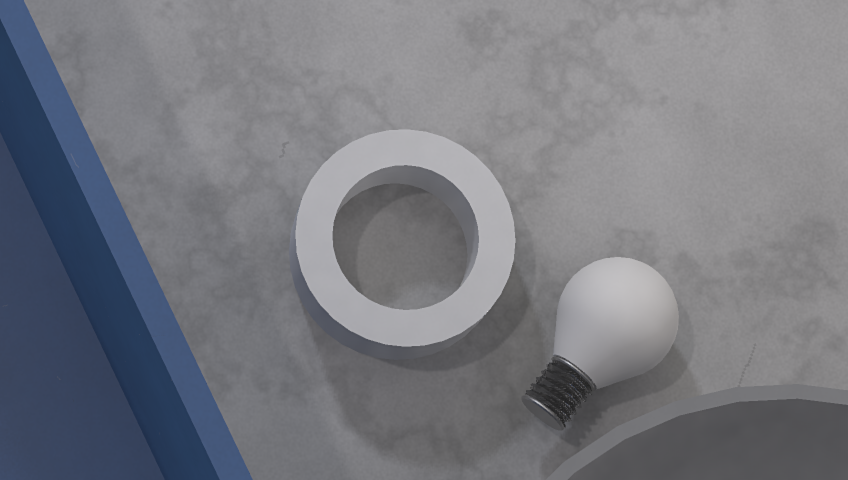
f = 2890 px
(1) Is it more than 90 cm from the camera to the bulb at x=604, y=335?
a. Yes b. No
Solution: b.
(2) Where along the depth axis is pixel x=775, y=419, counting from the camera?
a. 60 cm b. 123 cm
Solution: a.
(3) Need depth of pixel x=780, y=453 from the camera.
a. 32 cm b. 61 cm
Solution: b.
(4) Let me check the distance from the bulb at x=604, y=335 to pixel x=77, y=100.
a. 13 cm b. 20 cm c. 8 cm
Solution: a.
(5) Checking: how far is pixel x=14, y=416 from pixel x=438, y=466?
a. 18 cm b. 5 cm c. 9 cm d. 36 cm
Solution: c.
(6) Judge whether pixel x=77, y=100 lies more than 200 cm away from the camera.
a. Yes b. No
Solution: b.
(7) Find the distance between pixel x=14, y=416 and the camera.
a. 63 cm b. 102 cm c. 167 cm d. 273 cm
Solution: a.
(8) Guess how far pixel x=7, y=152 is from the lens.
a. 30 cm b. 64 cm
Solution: b.
